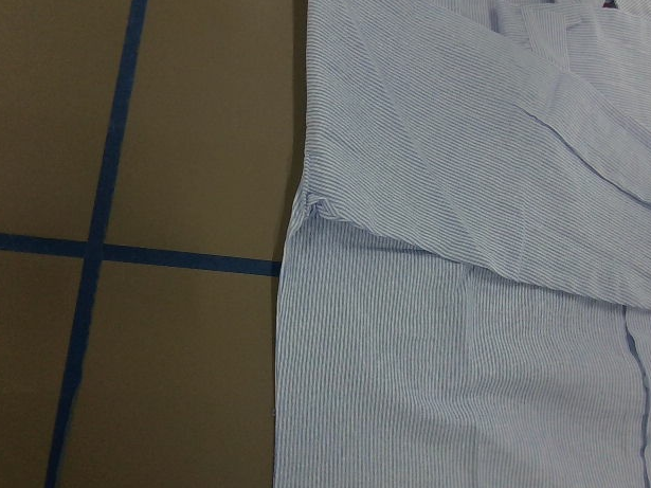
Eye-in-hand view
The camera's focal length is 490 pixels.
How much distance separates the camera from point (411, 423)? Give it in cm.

31.3

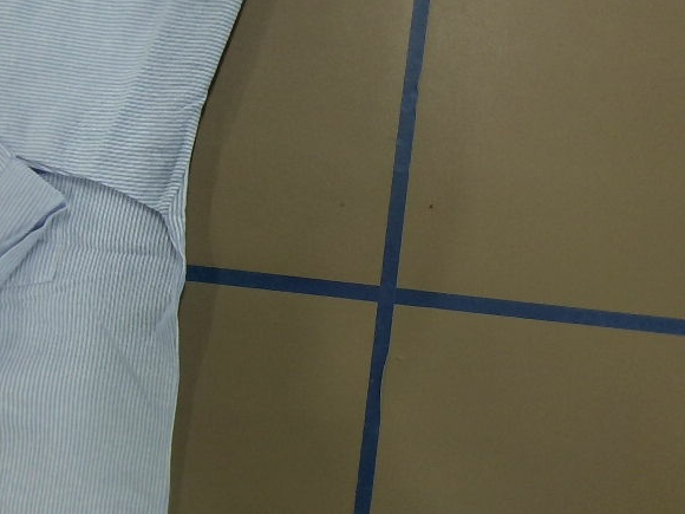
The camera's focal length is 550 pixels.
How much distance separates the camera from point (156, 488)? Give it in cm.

32.6

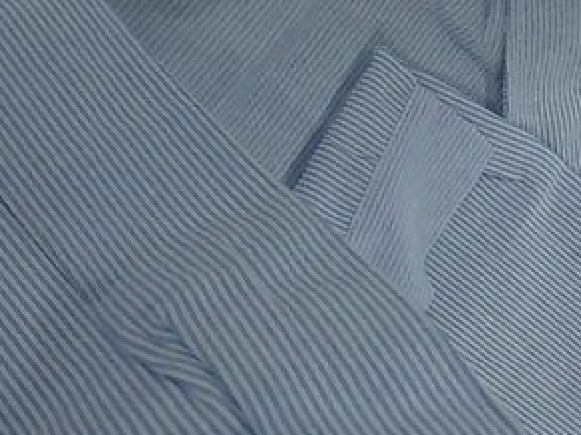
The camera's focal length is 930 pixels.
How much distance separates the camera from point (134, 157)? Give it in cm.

27.8

